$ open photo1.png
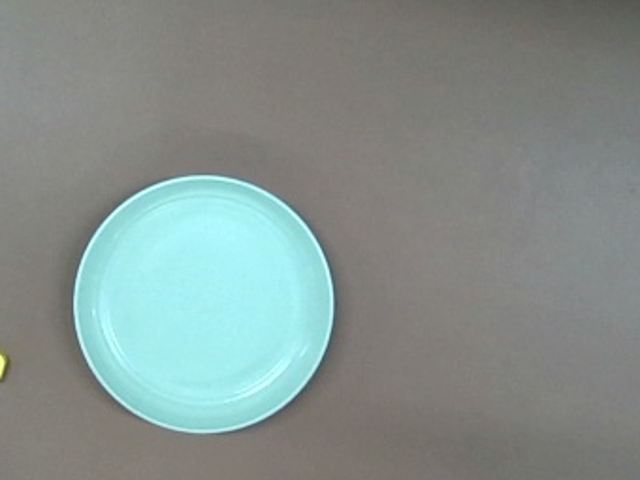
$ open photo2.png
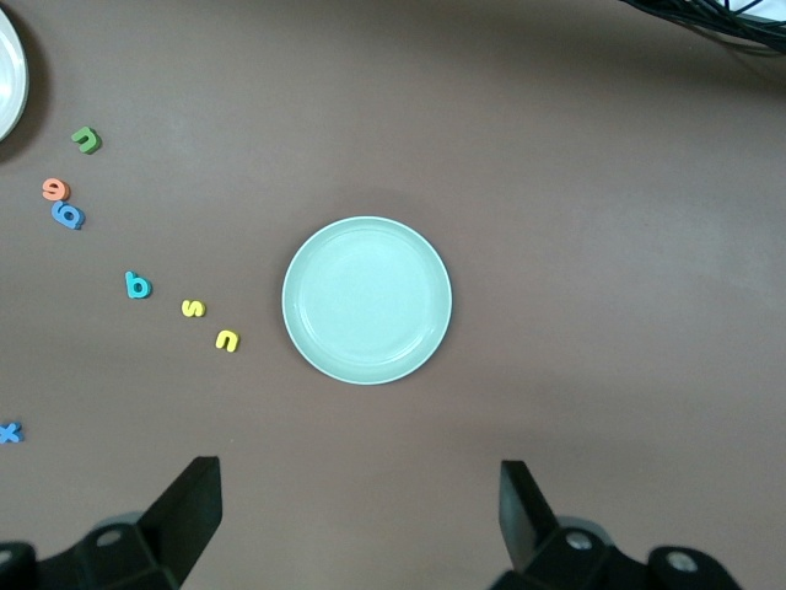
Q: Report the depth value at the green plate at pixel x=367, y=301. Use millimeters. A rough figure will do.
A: 578 mm
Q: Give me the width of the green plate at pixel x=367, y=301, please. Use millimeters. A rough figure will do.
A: 200 mm
